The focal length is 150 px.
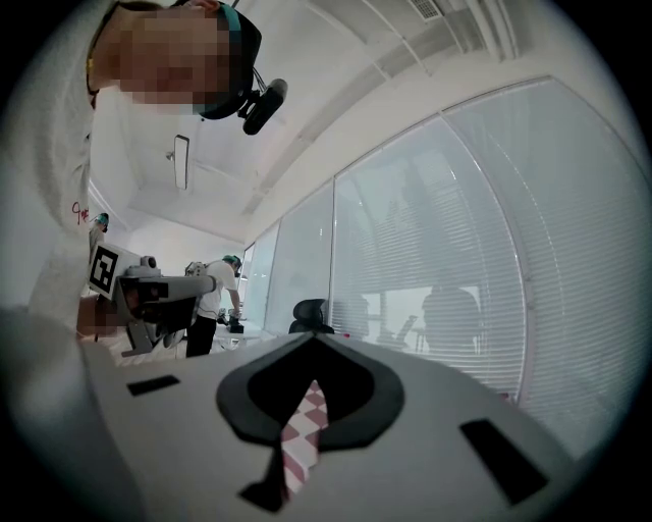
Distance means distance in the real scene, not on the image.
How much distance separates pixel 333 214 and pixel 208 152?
2.632 m

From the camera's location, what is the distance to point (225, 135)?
1774 millimetres

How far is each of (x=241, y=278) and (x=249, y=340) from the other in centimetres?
223.1

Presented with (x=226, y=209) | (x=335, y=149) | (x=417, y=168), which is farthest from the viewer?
(x=226, y=209)

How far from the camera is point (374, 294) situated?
2.880ft

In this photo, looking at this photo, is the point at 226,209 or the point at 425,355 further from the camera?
the point at 226,209

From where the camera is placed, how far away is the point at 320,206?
1.520m

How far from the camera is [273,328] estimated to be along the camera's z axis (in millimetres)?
1646

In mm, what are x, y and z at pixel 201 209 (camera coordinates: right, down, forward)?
(-2906, -1234, 3111)

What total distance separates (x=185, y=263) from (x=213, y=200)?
1628 millimetres

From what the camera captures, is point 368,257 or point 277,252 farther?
point 277,252

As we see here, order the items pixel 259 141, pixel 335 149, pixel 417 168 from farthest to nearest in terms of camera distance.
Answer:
pixel 259 141, pixel 335 149, pixel 417 168

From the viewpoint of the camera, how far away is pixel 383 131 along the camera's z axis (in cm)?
106.9

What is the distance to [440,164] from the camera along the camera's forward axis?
2.263 feet

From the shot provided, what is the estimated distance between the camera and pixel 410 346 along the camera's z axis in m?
0.643

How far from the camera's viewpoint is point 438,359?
522 millimetres

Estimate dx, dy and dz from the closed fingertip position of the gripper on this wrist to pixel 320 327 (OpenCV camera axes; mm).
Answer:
(9, 390, 847)

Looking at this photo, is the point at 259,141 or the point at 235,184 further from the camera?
the point at 235,184

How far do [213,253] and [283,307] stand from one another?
2810 millimetres

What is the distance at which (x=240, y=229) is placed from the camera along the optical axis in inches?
147.74

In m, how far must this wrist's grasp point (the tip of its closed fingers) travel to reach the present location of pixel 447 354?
0.783

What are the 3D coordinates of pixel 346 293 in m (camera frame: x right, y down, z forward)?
(0.184, 0.229, 1.033)

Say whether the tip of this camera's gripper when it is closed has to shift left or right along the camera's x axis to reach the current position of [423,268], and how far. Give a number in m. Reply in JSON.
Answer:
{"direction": "right", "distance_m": 0.532}

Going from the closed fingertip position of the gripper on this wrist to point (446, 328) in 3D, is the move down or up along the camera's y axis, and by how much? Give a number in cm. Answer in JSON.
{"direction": "down", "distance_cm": 25.7}

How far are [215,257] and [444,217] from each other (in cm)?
409.5

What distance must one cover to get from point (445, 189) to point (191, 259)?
425.1 centimetres

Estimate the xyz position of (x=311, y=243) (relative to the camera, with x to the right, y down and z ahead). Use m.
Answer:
(-0.087, -0.163, 1.480)
